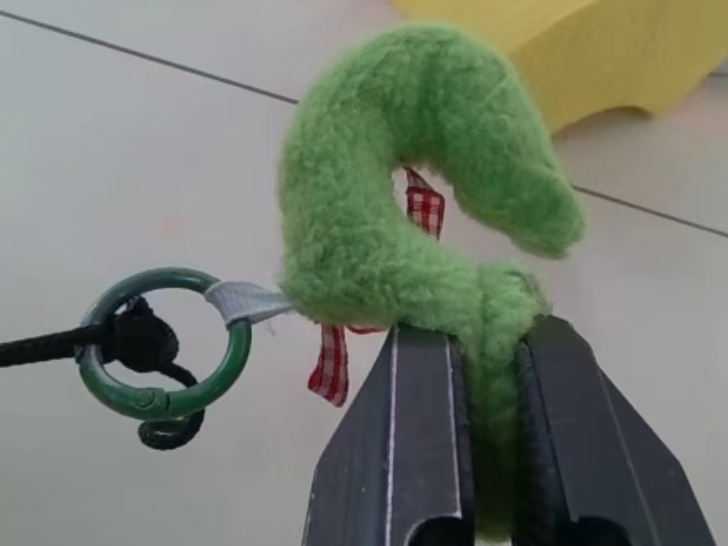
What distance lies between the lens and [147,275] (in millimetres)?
113

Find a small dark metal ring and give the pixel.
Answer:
(165, 345)

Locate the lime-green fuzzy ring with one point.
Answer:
(413,182)

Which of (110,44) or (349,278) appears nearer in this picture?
(349,278)

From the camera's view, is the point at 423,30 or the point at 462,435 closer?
the point at 462,435

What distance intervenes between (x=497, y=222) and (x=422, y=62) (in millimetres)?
26

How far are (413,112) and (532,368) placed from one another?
0.146ft

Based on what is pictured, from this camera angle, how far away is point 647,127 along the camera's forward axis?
262 millimetres

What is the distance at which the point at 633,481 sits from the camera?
0.061 meters

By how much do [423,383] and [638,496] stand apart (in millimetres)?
24

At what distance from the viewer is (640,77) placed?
0.250 meters

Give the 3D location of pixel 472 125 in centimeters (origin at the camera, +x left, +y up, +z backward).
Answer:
(-1.6, 2.2, -9.7)

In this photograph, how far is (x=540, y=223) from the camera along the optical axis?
0.319 feet

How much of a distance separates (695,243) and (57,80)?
0.729ft

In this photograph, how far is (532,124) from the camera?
3.85 inches

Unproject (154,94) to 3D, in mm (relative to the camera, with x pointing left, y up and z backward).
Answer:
(70, 60, -228)

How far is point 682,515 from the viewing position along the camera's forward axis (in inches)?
2.34

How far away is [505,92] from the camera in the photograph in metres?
0.097
